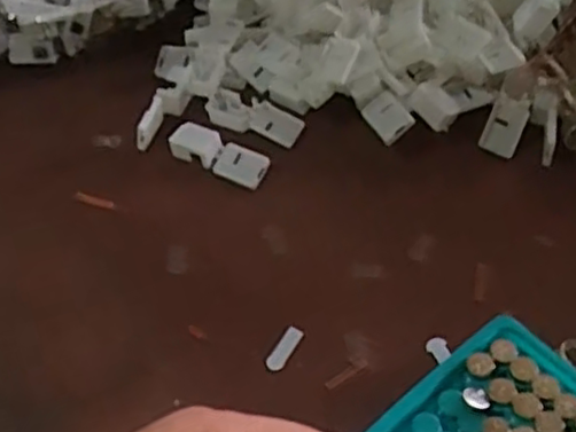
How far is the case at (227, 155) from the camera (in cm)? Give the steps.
Endpoints: (171, 134), (266, 174)
True size: about 5.6 cm
Apparent size = sqrt((266 - 171)^2 + (174 - 134)^2) = 103 px
Focal length: about 780 px
Depth = focal length * true size / apparent size = 780 * 5.6 / 103 = 42.4 cm
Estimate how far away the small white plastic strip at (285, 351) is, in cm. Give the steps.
Endpoints: (297, 328), (269, 370)
True size: about 2.4 cm
Apparent size = sqrt((297 - 269)^2 + (370 - 328)^2) = 50 px
Depth = focal length * true size / apparent size = 780 * 2.4 / 50 = 37.4 cm
